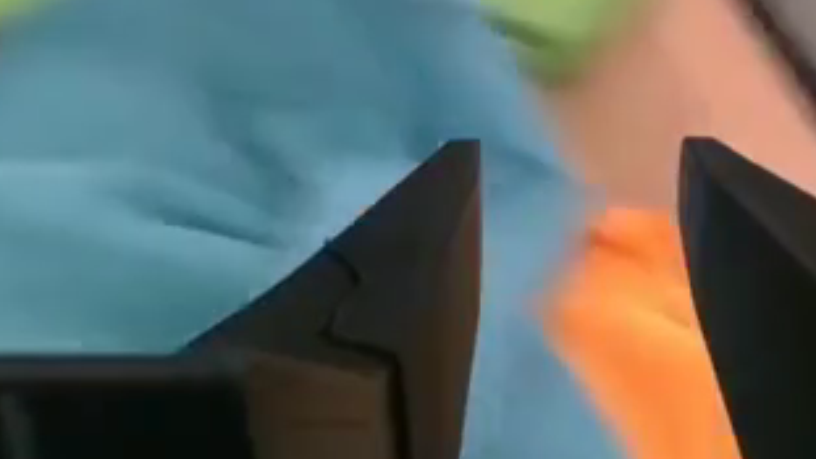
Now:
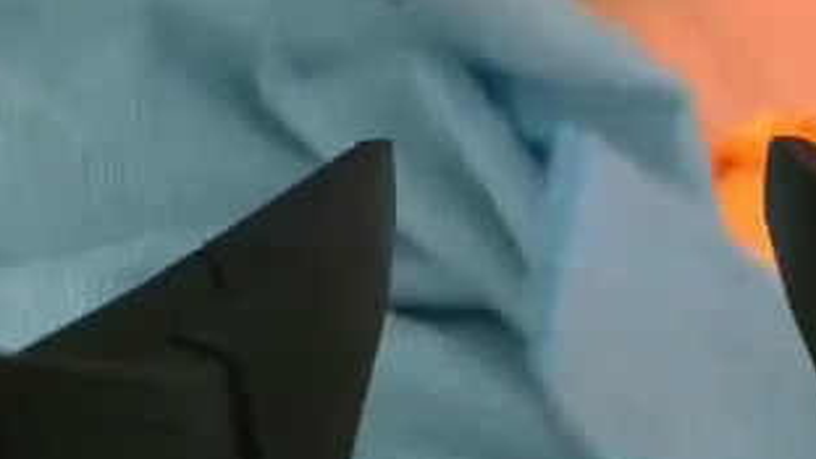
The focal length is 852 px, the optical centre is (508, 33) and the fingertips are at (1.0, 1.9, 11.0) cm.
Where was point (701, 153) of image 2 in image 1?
[581, 226]
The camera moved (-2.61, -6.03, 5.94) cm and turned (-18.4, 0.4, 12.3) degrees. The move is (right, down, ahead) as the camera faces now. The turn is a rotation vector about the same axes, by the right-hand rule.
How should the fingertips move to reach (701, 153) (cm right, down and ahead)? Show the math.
In image 1: (581, 226)
Lens distortion: small
Corrected for the turn = (581, 226) rotated by (18.4, -0.4, -12.3) degrees = (583, -68)
Disparity in y = -68 − 153 = -221 px
Pixels from centre = -68 − 33 = -101 px
Depth = (focal length × move down − pixels from centre × move ahead) / disparity = (852 × (-6.03) − (-101) × 5.94) / (-221) = (-5137.56 − (-599.94)) / (-221) = -4537.62 / (-221) = 20.5 cm
Right of the camera = (x − centre x) × depth / focal length = (701 − 508) × 20.5 / 852 = 4.6 cm
Down from the camera = (y − centre y) × depth / focal length = (153 − 33) × 20.5 / 852 = 2.9 cm
From the fingertips = (right, down, depth) − fingertips = (4.6, 2.9, 20.5) − (1.0, 1.9, 11.0) = (3.6, 1.0, 9.5) cm
Between the fingers? no
